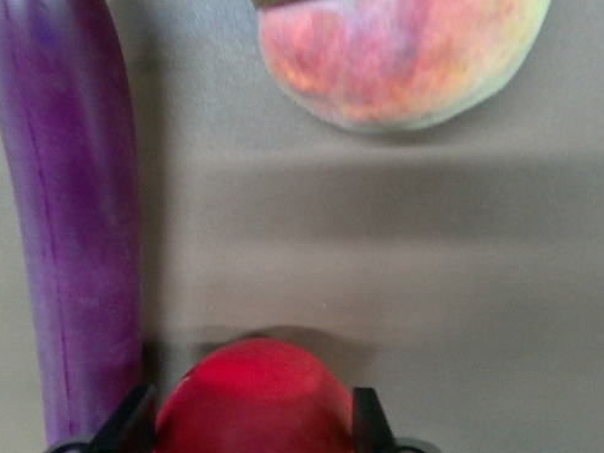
For a straight-on approach to the peach near x=388, y=54, shift the end effector 3.2 centimetres to the right and 10.6 centimetres up.
The distance from the fingertips to the red fruit near x=253, y=451 is 2.6 centimetres.
